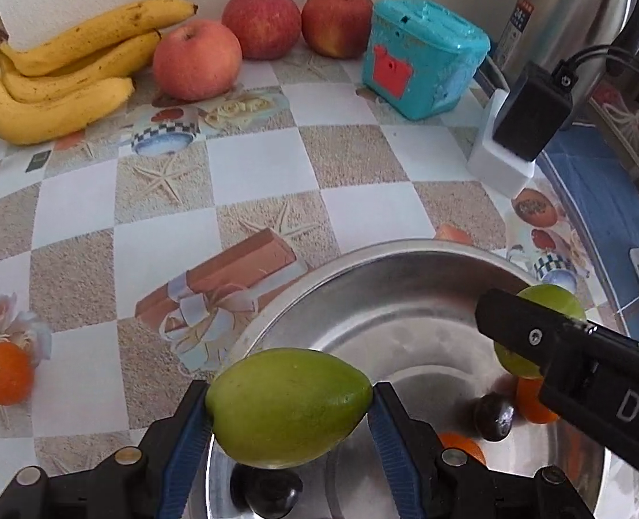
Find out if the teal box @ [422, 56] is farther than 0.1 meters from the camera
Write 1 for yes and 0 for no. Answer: 1
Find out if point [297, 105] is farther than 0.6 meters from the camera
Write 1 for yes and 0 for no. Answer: 0
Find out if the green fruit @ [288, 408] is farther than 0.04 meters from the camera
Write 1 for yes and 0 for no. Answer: 1
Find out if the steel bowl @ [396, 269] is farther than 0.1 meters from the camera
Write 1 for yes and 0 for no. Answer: 1
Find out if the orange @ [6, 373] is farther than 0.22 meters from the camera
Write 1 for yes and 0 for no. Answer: 0
